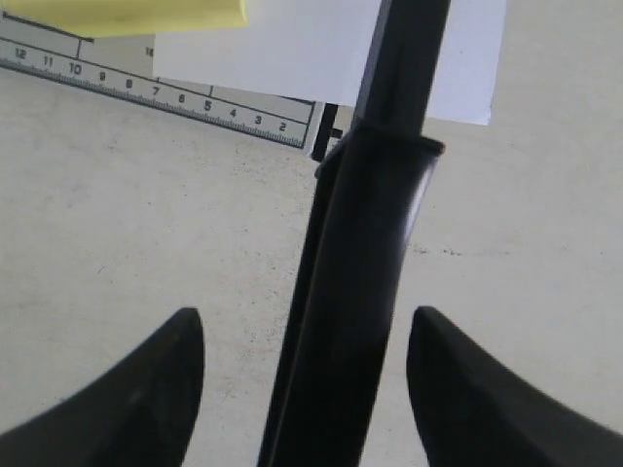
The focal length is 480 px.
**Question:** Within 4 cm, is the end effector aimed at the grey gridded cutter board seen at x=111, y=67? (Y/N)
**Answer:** N

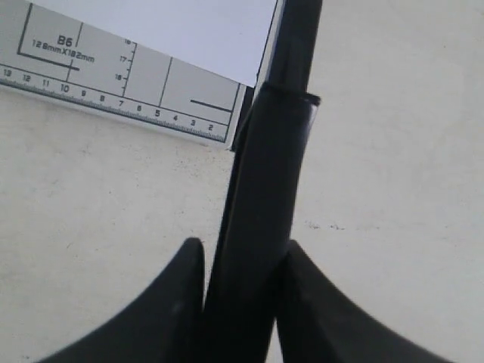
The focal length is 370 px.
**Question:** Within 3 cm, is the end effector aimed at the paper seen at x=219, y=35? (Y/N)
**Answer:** N

